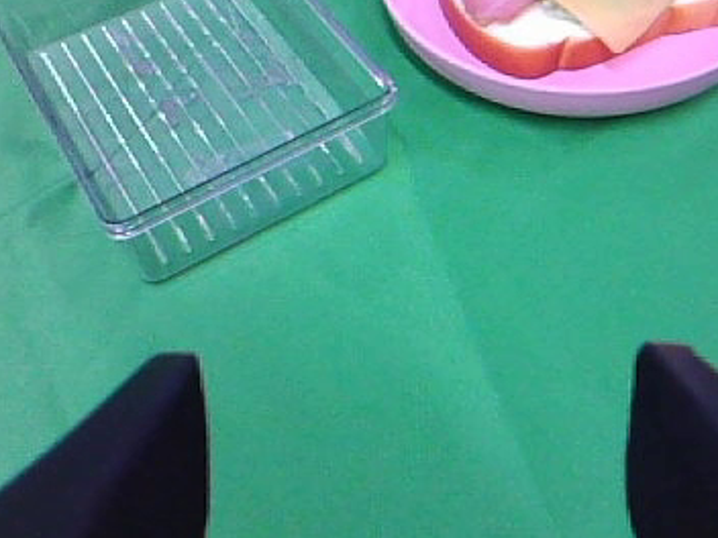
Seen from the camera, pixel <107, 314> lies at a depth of 17.0 inches.
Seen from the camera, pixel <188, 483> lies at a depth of 4.5 inches.
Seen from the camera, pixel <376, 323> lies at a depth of 16.5 inches.
